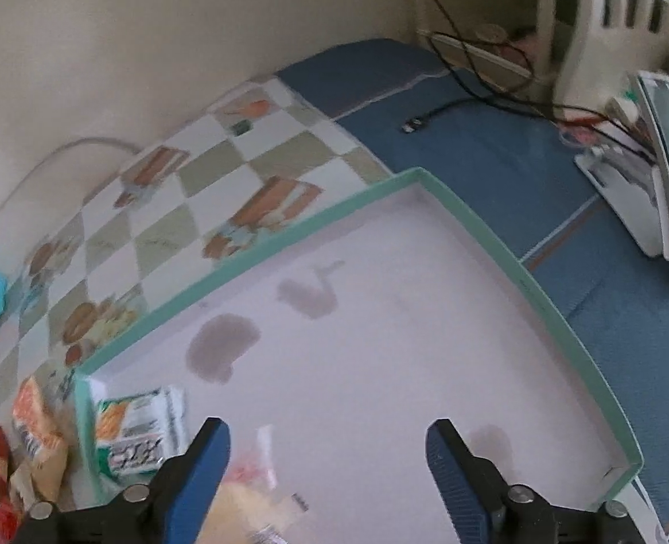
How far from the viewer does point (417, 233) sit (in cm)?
23.4

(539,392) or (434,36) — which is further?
(434,36)

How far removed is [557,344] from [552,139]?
8.30 inches

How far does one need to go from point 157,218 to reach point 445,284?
0.262 m

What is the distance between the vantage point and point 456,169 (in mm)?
263

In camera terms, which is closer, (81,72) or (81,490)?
(81,490)

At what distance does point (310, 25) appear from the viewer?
1.296 feet

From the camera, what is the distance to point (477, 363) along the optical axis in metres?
0.181

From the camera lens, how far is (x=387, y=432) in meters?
0.171

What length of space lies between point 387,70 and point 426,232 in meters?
0.251

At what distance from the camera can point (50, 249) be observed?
13.44 inches

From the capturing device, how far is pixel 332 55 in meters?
0.417

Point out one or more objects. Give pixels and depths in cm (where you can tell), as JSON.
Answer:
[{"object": "bun wrapper", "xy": [256, 522], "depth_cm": 13.0}, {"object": "blue cloth", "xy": [479, 154], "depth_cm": 26.9}, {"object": "checked cover", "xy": [158, 229], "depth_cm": 29.7}, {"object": "tray", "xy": [577, 338]}, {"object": "green packet", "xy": [138, 430], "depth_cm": 16.9}]

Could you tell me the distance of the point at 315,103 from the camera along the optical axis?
0.349 metres

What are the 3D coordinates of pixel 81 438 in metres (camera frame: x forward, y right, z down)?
(0.172, -0.171, 0.104)

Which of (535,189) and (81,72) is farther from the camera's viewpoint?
(81,72)

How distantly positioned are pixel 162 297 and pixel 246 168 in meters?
0.138

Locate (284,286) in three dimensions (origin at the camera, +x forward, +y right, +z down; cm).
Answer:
(23.2, -3.3, 0.9)
